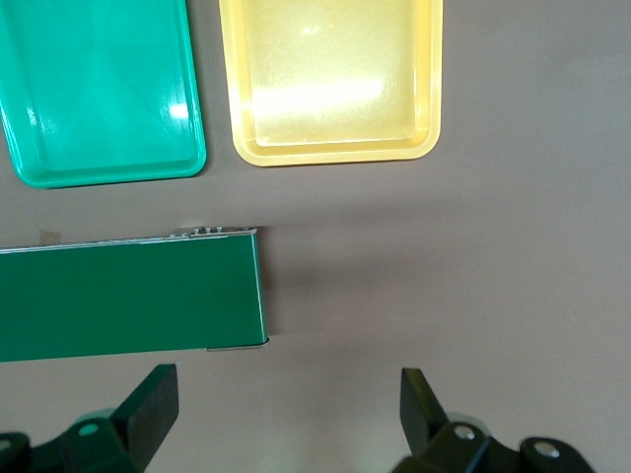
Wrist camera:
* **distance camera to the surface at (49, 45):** 0.483 m.
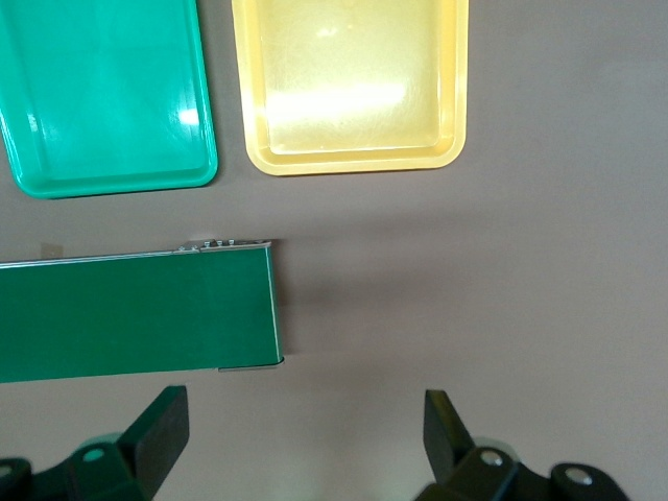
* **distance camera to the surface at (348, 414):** 0.606 m.
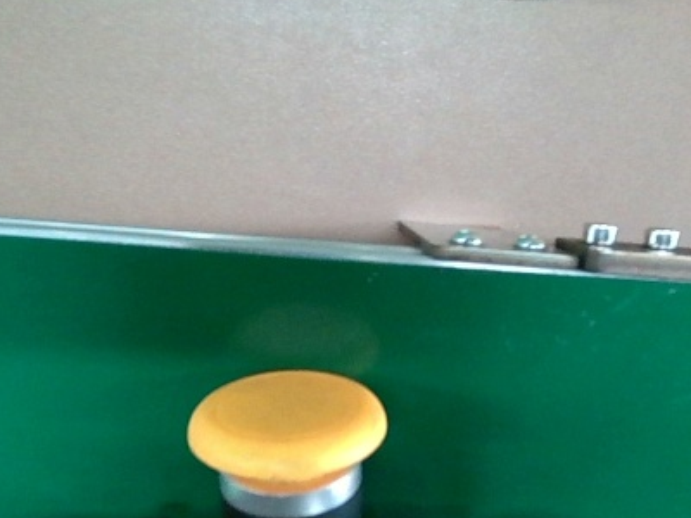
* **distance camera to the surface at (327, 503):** 0.123 m.
